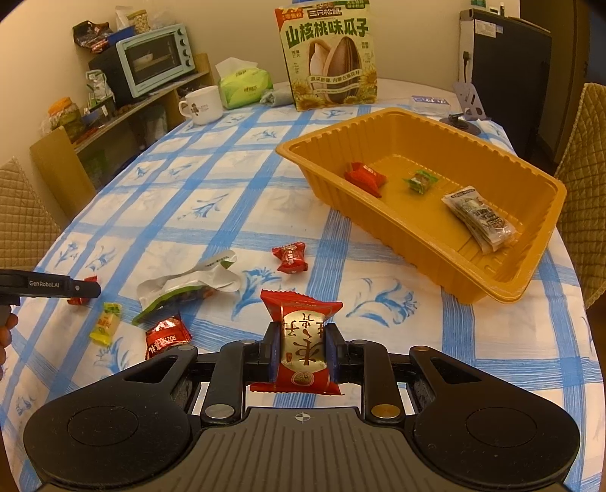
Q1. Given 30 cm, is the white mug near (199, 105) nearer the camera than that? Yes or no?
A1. no

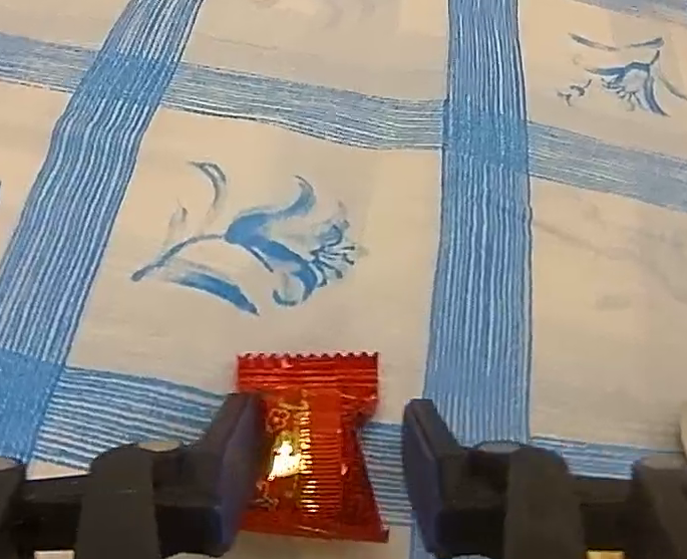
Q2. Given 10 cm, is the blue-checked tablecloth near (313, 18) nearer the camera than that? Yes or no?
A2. no

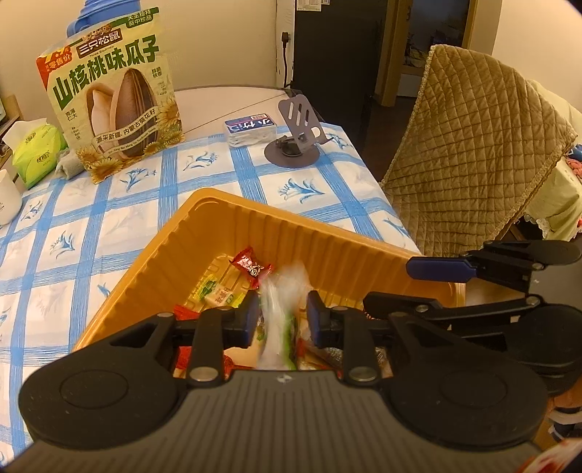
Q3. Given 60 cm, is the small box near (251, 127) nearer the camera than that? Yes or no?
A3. yes

